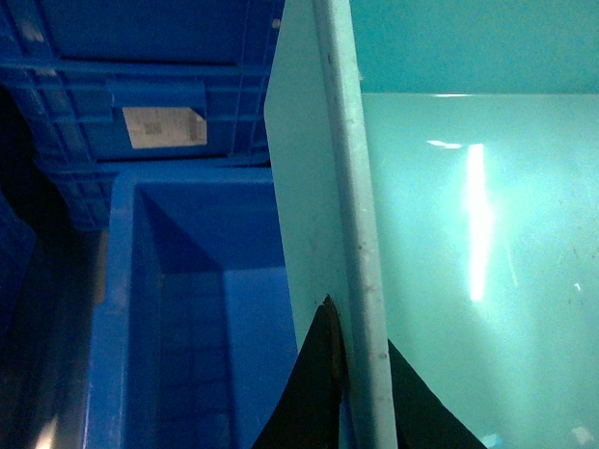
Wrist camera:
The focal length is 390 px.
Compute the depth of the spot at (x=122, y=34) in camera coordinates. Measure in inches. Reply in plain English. The spot at (x=122, y=34) lies at roughly 15.2 inches from the camera.
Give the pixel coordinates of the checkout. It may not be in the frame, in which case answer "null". null
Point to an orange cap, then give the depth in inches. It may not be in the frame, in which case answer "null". null
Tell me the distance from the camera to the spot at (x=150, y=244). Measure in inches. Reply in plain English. From the lens, the spot at (x=150, y=244) is about 14.5 inches away.
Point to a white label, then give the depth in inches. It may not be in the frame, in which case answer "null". (x=162, y=128), 19.3 inches
